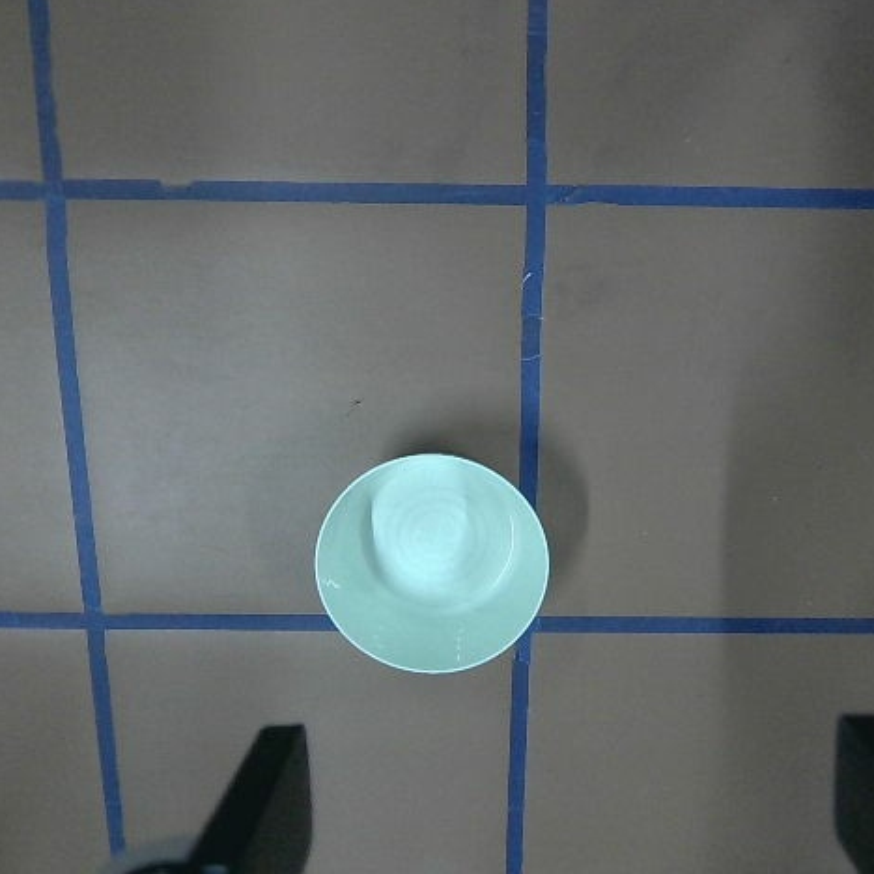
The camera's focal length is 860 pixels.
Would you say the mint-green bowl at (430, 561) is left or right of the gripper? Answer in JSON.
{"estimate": "left"}

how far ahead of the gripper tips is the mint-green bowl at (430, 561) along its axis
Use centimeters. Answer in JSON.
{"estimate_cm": 32.2}

